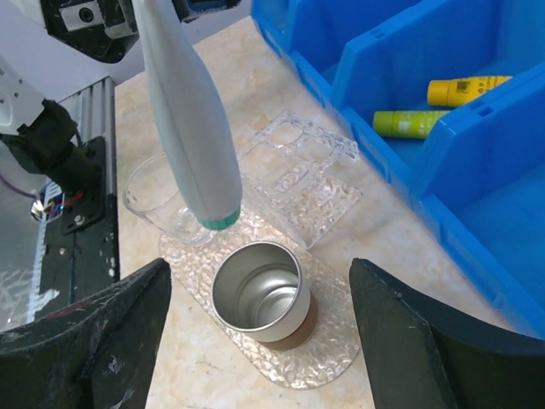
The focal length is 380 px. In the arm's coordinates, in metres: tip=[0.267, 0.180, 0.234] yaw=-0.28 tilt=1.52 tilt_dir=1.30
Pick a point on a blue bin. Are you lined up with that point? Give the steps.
Blue bin: at (520, 184)
Spot straight below the gripper: (347, 391)
Gap right in the image ≈ 0.190 m
Gap up in the image ≈ 0.166 m
Image right, in the arm's axes = (cos(yaw), sin(yaw)) = (cos(-0.28), sin(-0.28)) = (0.961, -0.276)
Image up, in the arm's axes = (-sin(yaw), cos(yaw)) = (0.276, 0.961)
Move = gap right · image right + gap up · image up = 0.190 · (0.961, -0.276) + 0.166 · (0.276, 0.961) = (0.228, 0.107) m
Target = tip + move = (0.267, 0.180) + (0.228, 0.107) = (0.495, 0.287) m
Distance to move = √(0.228² + 0.107²) = 0.252 m
Lined up (within 0.02 m)? 0.252 ≥ 0.02, so no
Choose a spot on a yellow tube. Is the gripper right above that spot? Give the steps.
Yellow tube: at (452, 92)
Spot straight below the gripper: (347, 391)
Gap right in the image ≈ 0.160 m
Gap up in the image ≈ 0.286 m
Image right, in the arm's axes = (cos(yaw), sin(yaw)) = (cos(-0.28), sin(-0.28)) = (0.961, -0.276)
Image up, in the arm's axes = (-sin(yaw), cos(yaw)) = (0.276, 0.961)
Move = gap right · image right + gap up · image up = 0.160 · (0.961, -0.276) + 0.286 · (0.276, 0.961) = (0.233, 0.231) m
Target = tip + move = (0.267, 0.180) + (0.233, 0.231) = (0.500, 0.411) m
Distance to move = √(0.233² + 0.231²) = 0.328 m
Lined up (within 0.02 m)? 0.328 ≥ 0.02, so no
